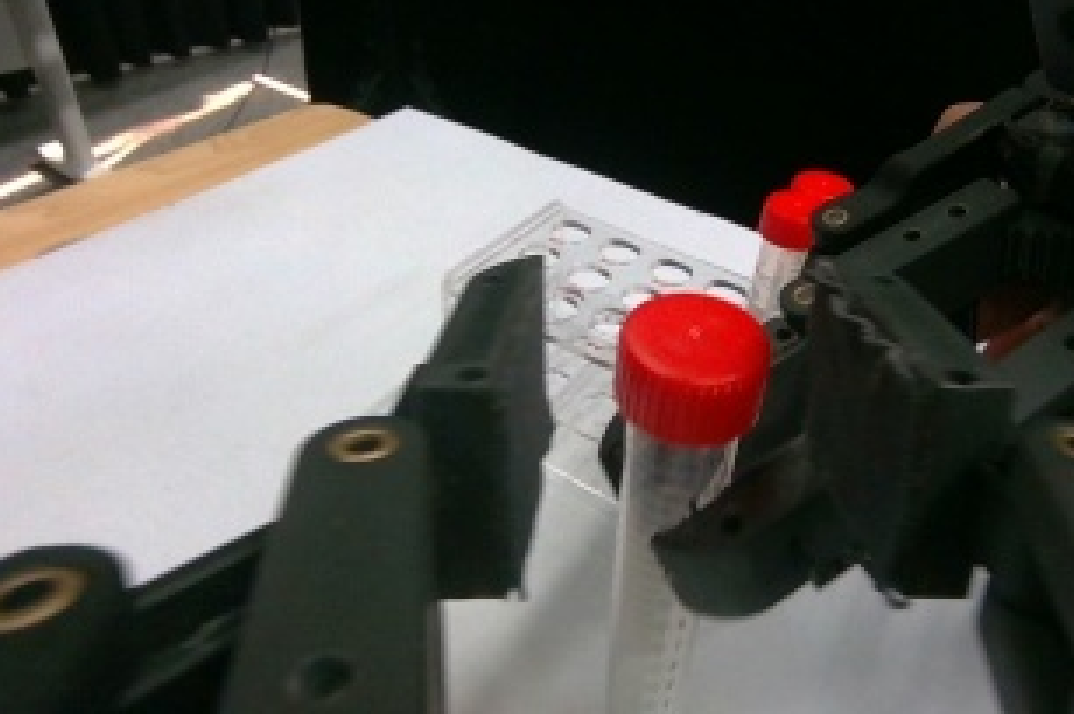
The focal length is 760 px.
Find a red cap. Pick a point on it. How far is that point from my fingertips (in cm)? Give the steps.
Where the fingertips would meet: at (674, 346), depth ≈ 11.4 cm
Red cap: at (694, 341), depth ≈ 11.8 cm
Ahead = object depth − fingertip depth = 11.8 − 11.4 = 0.4 cm
Right of the fingertips ≈ 0.4 cm
Down from the fingertips ≈ 0.0 cm
Straight-line distance = √(ahead² + right² + down²) = √(0.4² + 0.4² + 0.0²) = 0.6 cm
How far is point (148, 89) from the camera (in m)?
2.02
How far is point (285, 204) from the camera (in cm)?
45.5
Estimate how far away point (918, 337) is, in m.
0.08
